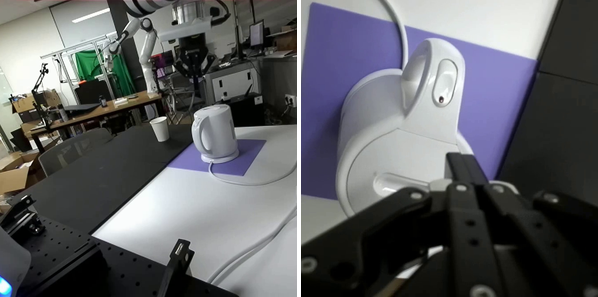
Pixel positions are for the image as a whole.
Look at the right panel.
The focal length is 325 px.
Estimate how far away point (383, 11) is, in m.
0.38
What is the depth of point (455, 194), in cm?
12.3
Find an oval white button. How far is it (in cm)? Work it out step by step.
Position in the image: (446, 81)
Edges: (440, 106), (450, 61)
Size in pixels = √((450 - 440)² + (106 - 61)²) = 46 px
Real size ≈ 3.6 cm
Distance from the camera = focal length × real size / size in pixels = 325 × 3.6 / 46 = 25.4 cm
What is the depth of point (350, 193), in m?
0.28
